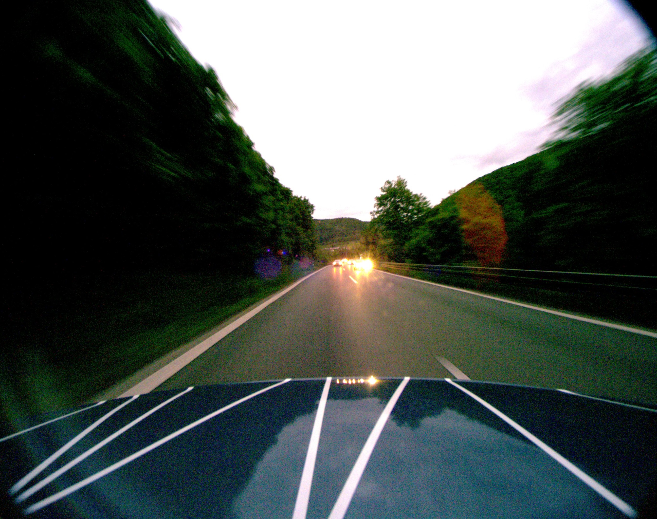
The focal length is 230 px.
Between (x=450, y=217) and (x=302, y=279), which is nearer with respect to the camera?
(x=302, y=279)

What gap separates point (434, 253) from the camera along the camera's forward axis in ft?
78.3

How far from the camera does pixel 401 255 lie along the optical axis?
116ft

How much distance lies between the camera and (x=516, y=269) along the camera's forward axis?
62.3 ft

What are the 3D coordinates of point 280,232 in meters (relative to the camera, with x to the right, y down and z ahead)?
(-6.96, -4.29, 32.92)

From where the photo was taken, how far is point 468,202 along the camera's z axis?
5374cm

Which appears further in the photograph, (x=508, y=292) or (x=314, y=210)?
(x=314, y=210)

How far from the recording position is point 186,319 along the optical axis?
240 inches

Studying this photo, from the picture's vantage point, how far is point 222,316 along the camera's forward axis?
6690mm

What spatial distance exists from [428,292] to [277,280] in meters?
11.7

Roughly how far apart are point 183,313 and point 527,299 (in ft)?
35.1

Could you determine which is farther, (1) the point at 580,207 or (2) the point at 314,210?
(2) the point at 314,210

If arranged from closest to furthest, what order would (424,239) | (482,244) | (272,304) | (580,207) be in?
(272,304) → (580,207) → (482,244) → (424,239)

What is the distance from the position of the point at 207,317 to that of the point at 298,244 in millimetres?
44198

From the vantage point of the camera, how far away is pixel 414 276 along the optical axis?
1787 centimetres

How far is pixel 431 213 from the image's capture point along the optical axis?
41269 millimetres

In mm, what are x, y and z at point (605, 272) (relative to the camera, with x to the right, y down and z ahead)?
(17593, 653, 14700)

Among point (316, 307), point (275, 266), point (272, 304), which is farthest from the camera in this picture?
point (275, 266)

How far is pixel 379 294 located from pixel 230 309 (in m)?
6.37

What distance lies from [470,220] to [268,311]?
69.9 feet

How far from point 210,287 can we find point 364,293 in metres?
7.32

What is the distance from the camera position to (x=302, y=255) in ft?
174

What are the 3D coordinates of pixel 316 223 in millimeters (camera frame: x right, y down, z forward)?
(-3811, -11316, 68208)
